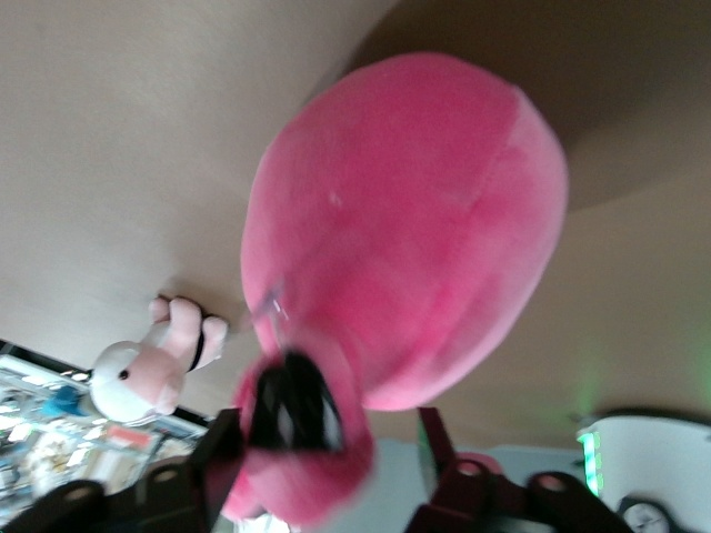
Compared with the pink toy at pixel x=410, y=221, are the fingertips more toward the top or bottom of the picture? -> Bottom.
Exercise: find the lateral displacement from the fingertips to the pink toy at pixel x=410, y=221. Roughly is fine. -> Right by 28 mm.
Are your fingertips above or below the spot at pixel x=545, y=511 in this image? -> Above.
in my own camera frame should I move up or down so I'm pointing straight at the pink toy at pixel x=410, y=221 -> Up.
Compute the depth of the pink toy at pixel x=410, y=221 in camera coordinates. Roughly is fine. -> About 141 mm.
